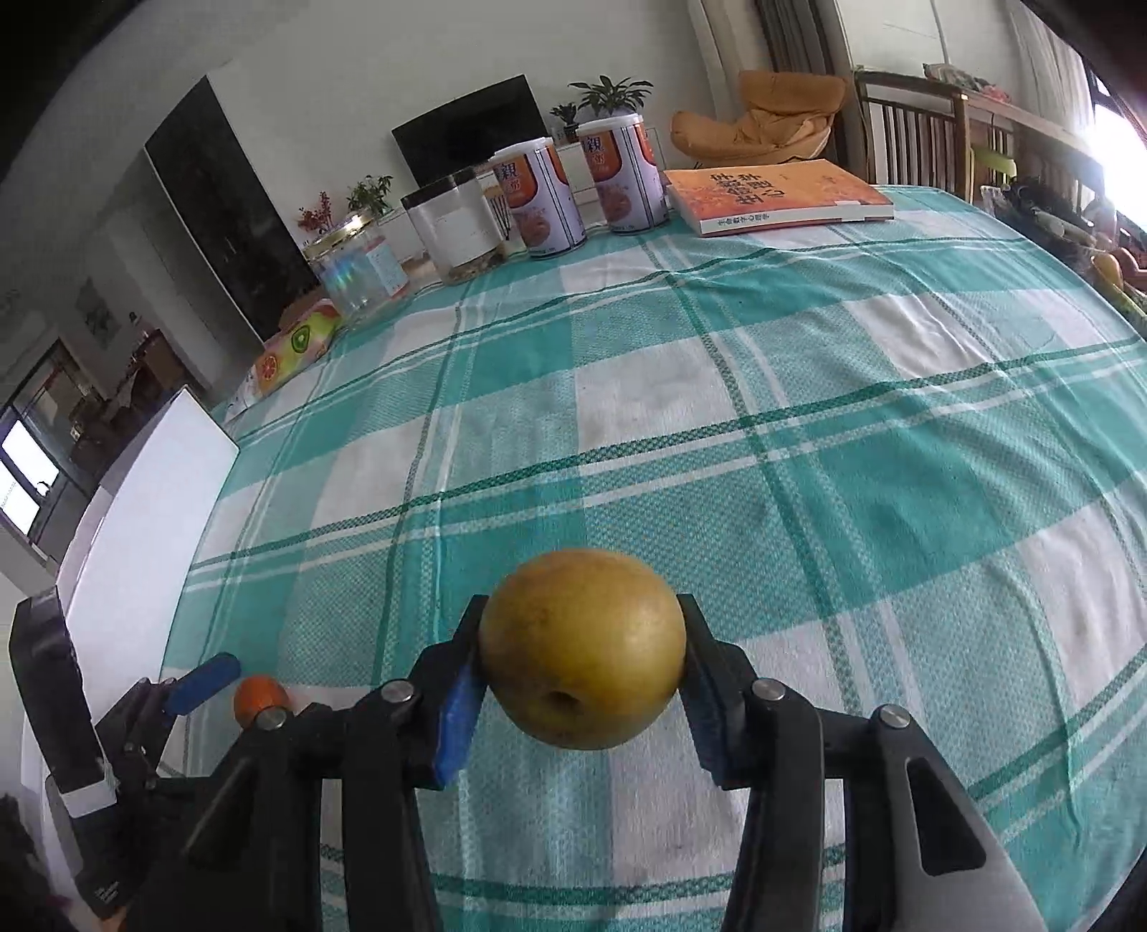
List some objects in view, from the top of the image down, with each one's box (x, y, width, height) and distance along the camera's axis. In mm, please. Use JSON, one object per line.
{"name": "black television", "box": [392, 75, 156, 111], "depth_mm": 1898}
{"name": "cylindrical food canister", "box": [578, 113, 90, 120], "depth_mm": 323}
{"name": "cylindrical food canister", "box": [491, 138, 95, 120], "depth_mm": 324}
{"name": "orange book", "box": [665, 160, 229, 77], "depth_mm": 322}
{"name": "clear jar with label", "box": [401, 168, 103, 116], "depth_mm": 379}
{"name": "green potted plant", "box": [347, 175, 46, 44], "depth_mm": 2078}
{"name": "clear jar with label", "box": [303, 209, 106, 106], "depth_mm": 386}
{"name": "colorful snack bag", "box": [224, 298, 119, 124], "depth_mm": 421}

